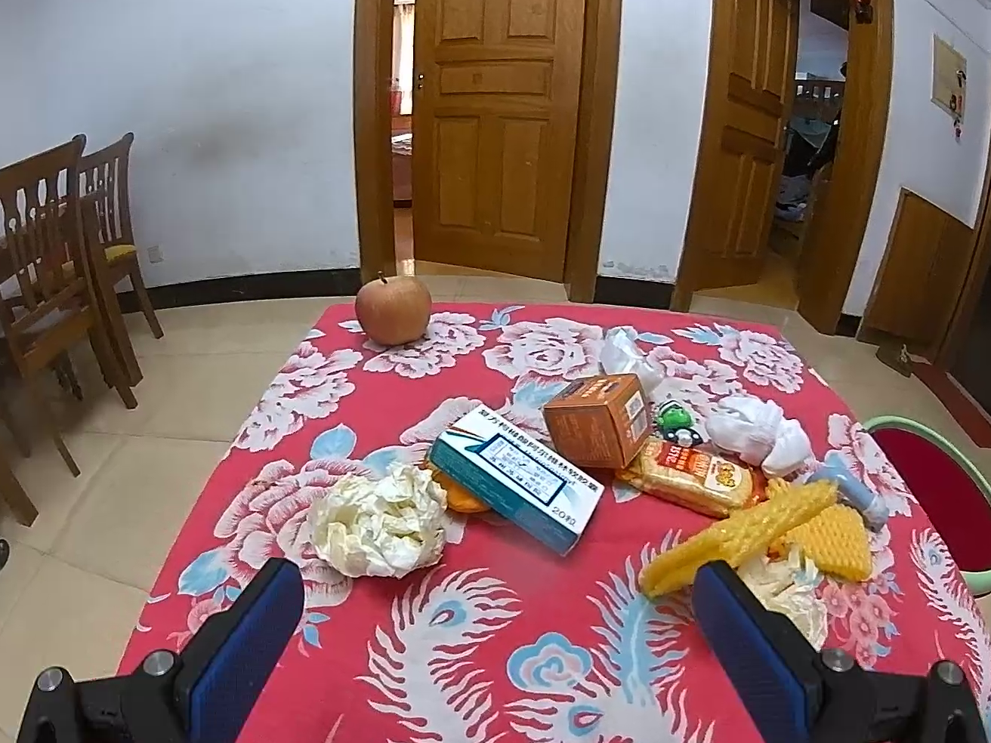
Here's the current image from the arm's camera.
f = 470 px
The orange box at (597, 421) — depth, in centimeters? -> 26.9 cm
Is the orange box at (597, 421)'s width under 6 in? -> Yes
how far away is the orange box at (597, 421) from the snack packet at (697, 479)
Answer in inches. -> 2.9 in
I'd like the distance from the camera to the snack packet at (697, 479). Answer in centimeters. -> 26.5 cm
